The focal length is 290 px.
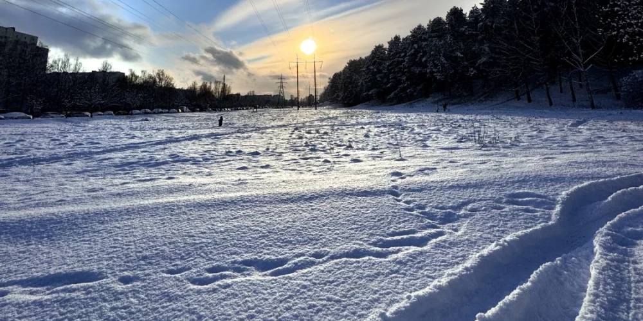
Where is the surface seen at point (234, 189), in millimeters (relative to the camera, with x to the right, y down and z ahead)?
(-1210, 397, 4020)

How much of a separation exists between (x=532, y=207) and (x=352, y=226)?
1.89 meters

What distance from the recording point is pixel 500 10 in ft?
98.3

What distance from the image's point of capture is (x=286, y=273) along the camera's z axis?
2008 mm

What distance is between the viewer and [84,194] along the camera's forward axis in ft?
12.8

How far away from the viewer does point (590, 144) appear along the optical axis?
255 inches

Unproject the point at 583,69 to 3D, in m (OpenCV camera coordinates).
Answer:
(17.17, -6.01, 18.97)

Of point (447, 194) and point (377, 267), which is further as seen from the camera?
point (447, 194)

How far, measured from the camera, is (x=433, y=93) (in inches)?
1822

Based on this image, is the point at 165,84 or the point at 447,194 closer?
the point at 447,194

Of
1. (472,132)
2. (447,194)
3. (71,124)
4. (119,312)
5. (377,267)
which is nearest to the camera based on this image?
(119,312)

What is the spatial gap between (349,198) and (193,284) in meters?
1.99

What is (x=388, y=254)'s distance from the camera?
2211 millimetres

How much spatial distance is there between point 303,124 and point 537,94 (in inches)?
1086

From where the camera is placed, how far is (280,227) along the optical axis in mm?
2730

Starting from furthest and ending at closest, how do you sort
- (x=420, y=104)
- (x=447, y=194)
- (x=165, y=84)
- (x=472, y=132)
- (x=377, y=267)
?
(x=165, y=84) > (x=420, y=104) > (x=472, y=132) > (x=447, y=194) > (x=377, y=267)

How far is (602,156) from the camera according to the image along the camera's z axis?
4.94m

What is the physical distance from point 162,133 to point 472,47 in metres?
36.7

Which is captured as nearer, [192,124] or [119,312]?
[119,312]

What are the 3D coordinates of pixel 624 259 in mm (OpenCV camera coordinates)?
(2168, 712, 2074)

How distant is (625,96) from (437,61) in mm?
22827

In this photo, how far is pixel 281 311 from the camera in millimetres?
1643

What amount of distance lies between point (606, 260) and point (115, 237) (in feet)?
12.7
